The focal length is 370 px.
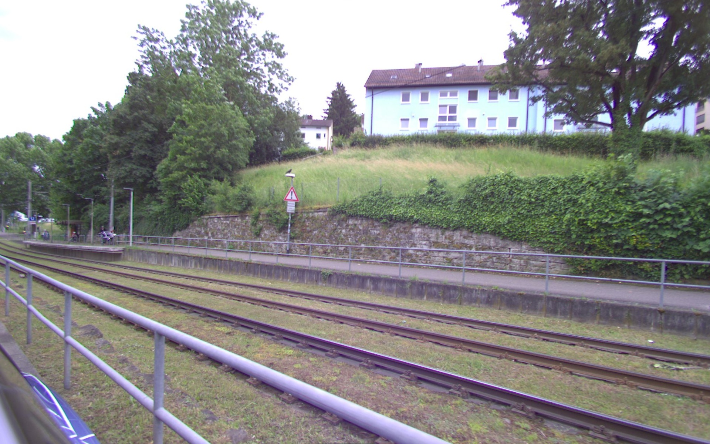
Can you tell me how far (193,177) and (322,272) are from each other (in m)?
20.0

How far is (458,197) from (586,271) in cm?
451

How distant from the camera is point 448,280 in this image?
1035 cm

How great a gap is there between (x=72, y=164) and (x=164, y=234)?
76.2 ft

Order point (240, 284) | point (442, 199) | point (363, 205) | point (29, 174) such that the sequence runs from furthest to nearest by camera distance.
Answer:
point (29, 174), point (363, 205), point (240, 284), point (442, 199)

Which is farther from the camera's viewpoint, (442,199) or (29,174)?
(29,174)

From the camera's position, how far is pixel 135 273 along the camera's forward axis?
20.5 meters

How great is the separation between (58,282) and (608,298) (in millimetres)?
20472

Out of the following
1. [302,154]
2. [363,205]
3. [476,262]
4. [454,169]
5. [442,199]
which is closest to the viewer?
[476,262]

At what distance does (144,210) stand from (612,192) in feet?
113

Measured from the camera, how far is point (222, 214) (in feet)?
78.1

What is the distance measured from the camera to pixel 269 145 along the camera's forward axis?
4132 cm

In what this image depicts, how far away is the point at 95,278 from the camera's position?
1796cm

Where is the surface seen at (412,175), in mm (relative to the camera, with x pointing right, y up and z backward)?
(3000, 2057, -17429)

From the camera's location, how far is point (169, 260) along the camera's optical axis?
70.2 ft

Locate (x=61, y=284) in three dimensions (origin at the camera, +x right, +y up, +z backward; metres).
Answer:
(-12.25, -2.65, -15.71)

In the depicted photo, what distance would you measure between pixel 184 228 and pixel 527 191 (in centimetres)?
2340

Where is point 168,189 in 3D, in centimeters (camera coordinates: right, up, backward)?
(-1314, 223, -2683)

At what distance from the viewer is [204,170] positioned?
26078 mm

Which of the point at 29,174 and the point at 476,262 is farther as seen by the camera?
the point at 29,174

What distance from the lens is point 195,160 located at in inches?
1058

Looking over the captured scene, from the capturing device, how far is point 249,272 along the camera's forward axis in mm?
15923
